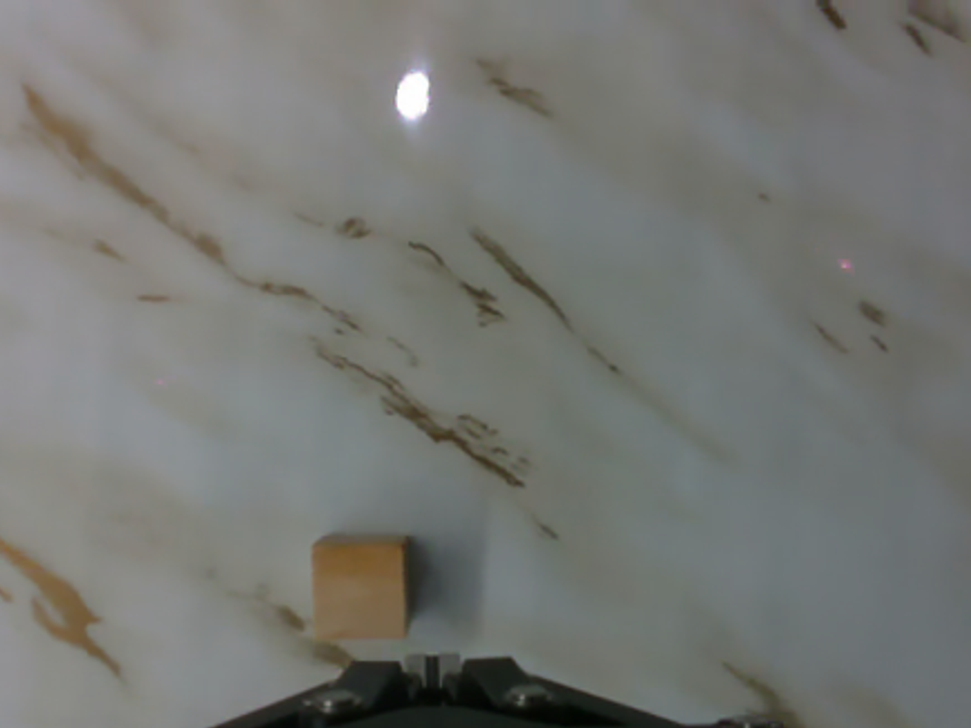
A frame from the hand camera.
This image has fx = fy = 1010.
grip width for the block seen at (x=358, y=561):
3.0 centimetres
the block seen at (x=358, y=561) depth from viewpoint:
32.2 centimetres
